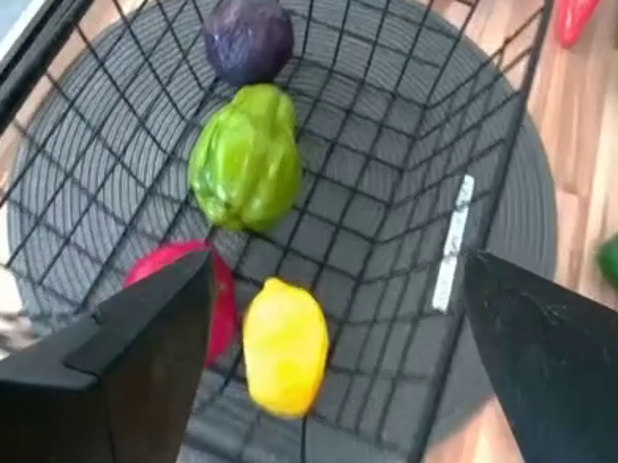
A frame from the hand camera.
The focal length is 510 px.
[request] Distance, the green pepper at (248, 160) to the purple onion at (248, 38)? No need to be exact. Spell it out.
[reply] Four inches
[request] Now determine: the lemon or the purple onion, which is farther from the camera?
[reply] The purple onion
